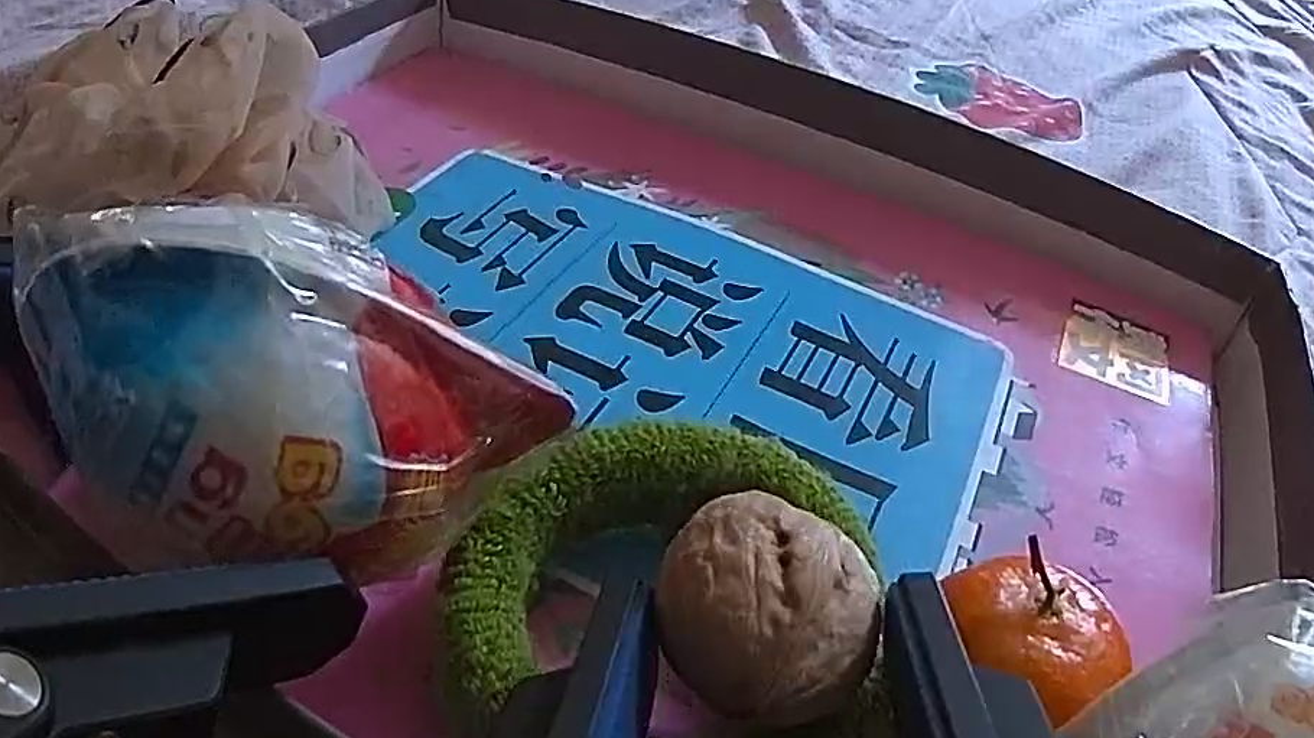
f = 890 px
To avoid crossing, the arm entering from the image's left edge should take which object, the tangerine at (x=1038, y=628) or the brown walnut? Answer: the brown walnut
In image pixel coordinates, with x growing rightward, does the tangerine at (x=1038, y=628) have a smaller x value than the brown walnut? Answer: no
